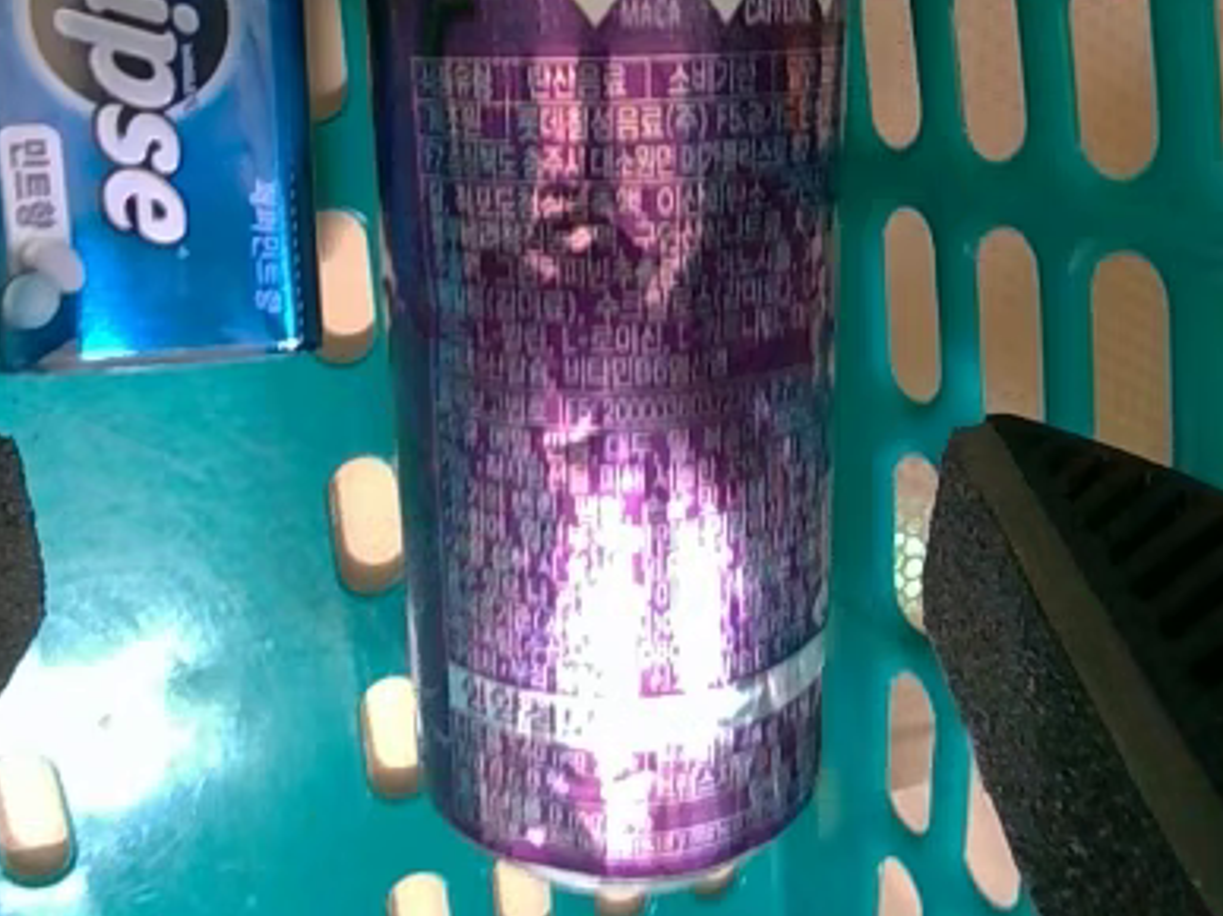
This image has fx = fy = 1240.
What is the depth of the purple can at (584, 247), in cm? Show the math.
Real size ~ 5.1 cm
Edges: (390, 247), (832, 247)
Apparent size = 832 - 390 = 442 px
Distance from the camera = focal length * real size / apparent size = 1240 * 5.1 / 442 = 14.3 cm
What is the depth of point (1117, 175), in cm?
13.2
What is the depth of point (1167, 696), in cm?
7.9
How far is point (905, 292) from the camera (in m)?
0.167
